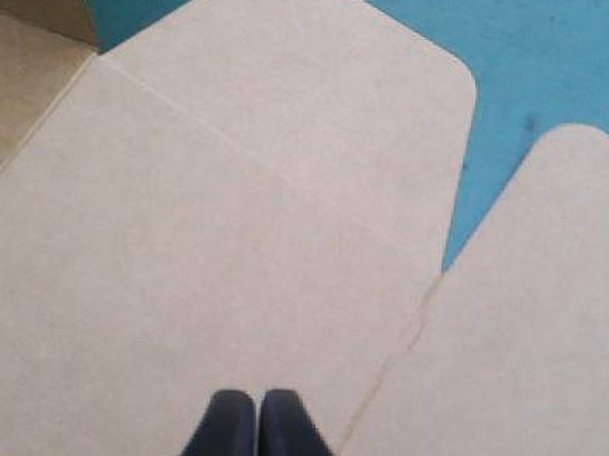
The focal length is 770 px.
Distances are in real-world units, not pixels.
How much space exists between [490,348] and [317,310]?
0.238 ft

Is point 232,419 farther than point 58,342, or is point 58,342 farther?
point 58,342

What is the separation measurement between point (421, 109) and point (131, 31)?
14.4cm

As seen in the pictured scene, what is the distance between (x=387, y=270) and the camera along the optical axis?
33.5 centimetres

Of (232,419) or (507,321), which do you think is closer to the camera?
(232,419)

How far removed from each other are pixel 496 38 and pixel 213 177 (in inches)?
5.95

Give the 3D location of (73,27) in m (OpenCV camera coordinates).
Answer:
(-0.109, -0.095, 0.358)

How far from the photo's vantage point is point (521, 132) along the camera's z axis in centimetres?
36.0

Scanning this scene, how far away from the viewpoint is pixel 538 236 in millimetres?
343

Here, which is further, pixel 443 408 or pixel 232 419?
pixel 443 408

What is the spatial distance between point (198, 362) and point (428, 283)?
104 millimetres

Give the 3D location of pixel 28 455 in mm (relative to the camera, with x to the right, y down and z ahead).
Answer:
(-110, 91, 300)

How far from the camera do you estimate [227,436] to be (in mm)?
99

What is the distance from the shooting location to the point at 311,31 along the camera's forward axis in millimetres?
375

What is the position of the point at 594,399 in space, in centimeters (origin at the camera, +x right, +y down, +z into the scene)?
(11.6, 6.9, 32.0)

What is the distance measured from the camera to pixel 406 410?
315mm

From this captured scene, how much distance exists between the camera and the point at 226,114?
1.173 ft

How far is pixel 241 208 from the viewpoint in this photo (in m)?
0.341

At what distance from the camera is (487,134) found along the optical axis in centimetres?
35.9
